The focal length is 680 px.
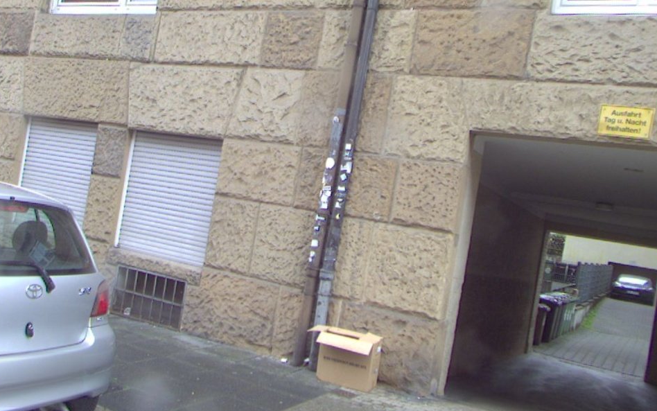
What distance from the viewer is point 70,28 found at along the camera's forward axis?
8615mm

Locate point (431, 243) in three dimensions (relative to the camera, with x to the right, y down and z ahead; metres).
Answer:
(0.93, 0.33, 6.38)

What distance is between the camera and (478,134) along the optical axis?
21.3ft

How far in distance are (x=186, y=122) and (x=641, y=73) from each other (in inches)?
179

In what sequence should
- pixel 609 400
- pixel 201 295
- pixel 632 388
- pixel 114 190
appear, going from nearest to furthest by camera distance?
pixel 201 295 < pixel 114 190 < pixel 609 400 < pixel 632 388

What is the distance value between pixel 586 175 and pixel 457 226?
2.51 metres

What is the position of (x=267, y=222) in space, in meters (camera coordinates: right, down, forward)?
(-0.64, 0.18, 7.12)

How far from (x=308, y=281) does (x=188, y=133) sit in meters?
2.26

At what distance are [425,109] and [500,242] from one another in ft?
16.9

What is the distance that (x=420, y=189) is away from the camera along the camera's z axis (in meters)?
6.49

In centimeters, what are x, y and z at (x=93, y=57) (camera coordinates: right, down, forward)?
(-297, -181, 839)

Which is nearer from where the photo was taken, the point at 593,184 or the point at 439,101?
the point at 439,101

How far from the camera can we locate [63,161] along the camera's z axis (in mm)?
8654

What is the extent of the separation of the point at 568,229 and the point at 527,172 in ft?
21.6

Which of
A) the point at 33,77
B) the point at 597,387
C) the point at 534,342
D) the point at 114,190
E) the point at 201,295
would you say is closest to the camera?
the point at 201,295

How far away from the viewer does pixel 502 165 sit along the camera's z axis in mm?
8446

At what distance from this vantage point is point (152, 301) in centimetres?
789

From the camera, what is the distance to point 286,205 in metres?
7.08

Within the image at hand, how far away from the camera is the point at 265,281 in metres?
7.08

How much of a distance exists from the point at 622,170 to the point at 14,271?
621cm

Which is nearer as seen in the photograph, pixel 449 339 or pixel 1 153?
pixel 449 339

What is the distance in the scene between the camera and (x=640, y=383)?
13687 mm
